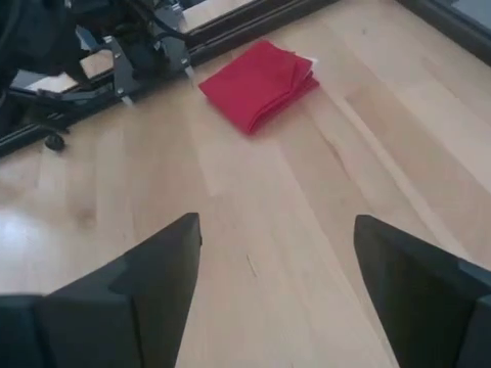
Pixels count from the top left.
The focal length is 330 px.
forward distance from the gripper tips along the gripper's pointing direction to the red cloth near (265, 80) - 33.7 cm
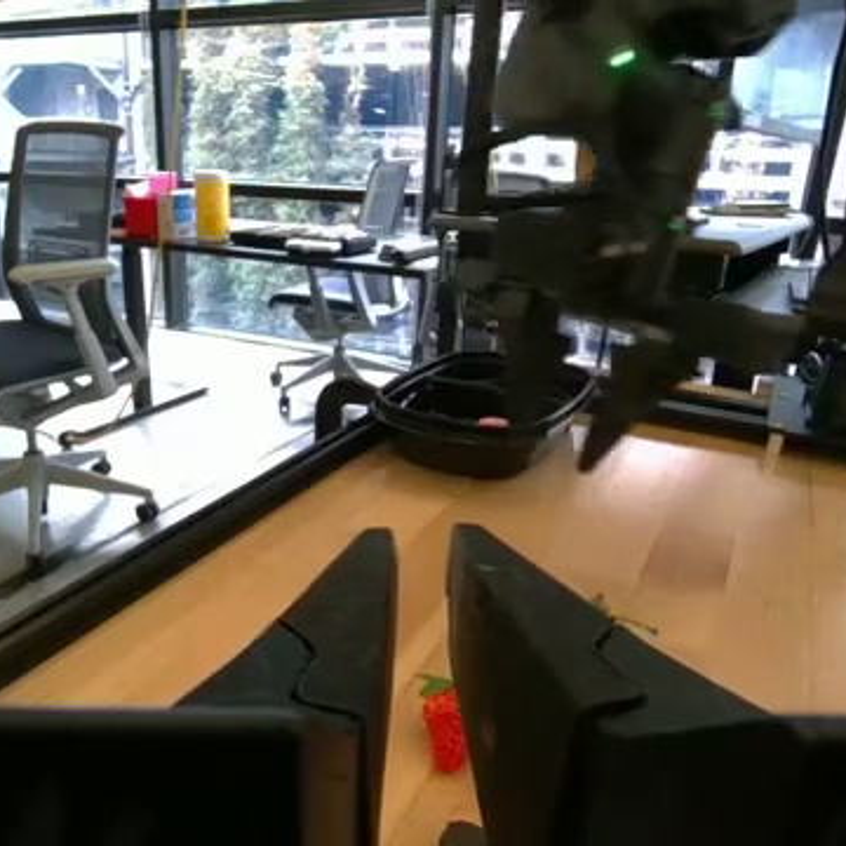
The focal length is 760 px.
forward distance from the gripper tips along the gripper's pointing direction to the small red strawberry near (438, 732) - 15.1 cm
